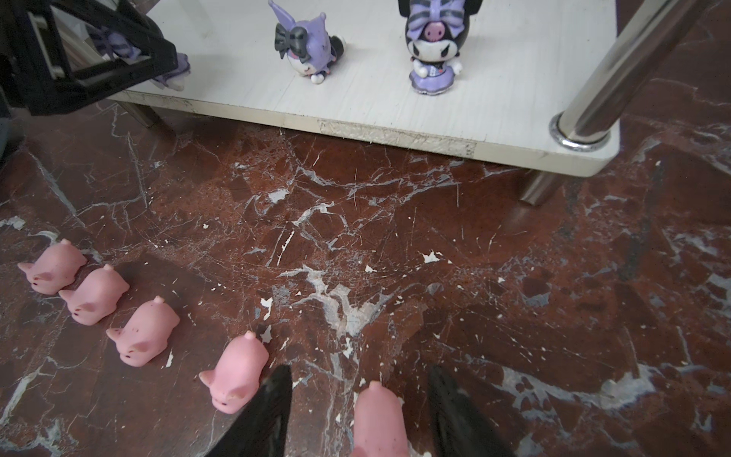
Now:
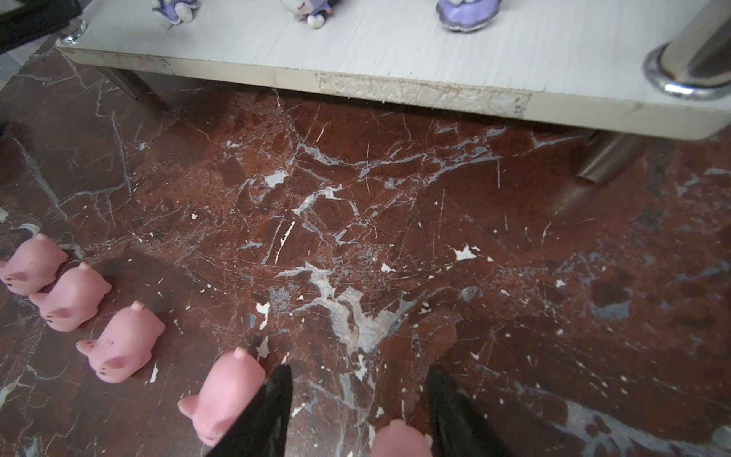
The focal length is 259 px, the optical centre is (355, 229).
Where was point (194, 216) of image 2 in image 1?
[206, 226]
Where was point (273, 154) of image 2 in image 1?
[276, 175]
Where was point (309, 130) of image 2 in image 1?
[307, 156]
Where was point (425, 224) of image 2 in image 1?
[400, 234]
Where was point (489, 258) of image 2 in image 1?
[449, 261]
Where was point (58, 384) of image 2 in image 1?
[78, 371]
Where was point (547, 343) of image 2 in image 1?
[490, 324]
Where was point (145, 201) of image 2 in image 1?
[160, 212]
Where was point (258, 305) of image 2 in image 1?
[262, 300]
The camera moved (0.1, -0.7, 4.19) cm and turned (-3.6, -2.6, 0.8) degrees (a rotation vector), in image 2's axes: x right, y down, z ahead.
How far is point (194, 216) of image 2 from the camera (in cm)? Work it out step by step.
In image 1: (206, 226)
Lens distortion: small
Without the rotation = (206, 226) rotated by (3.6, 2.6, -0.8) degrees = (221, 212)
Parallax in x = 221 - 194 = 27 px
Pixels from centre = 221 - 355 = -134 px
Depth = (focal length * move right - pixels from centre * move ahead) / parallax = (259 * 0.1 - (-134) * 4.19) / 27 = (25.9 - (-561.46)) / 27 = 587.36 / 27 = 21.8 cm
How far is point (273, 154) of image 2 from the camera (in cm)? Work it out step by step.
In image 1: (276, 175)
Lens distortion: small
Without the rotation = (276, 175) rotated by (3.6, 2.6, -0.8) degrees = (287, 160)
Parallax in x = 287 - 273 = 14 px
Pixels from centre = 287 - 355 = -68 px
Depth = (focal length * move right - pixels from centre * move ahead) / parallax = (259 * 0.1 - (-68) * 4.19) / 14 = (25.9 - (-284.92)) / 14 = 310.82 / 14 = 22.2 cm
